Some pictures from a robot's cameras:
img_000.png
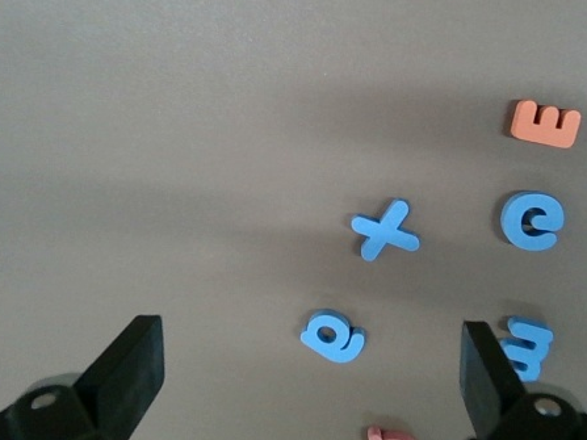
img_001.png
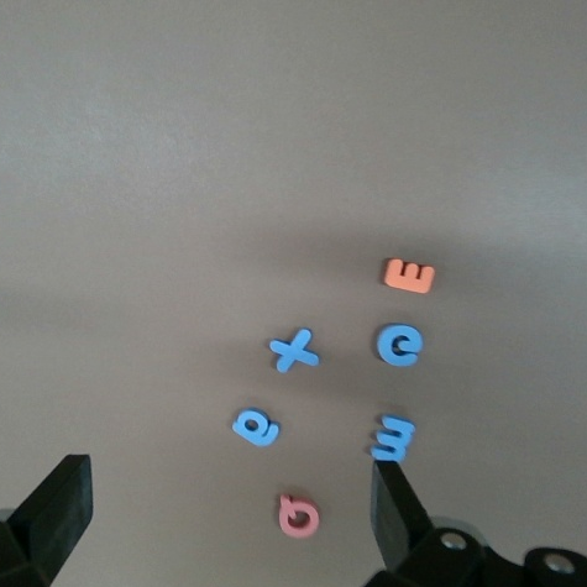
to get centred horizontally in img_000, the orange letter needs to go left.
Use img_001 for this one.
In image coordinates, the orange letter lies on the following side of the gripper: right.
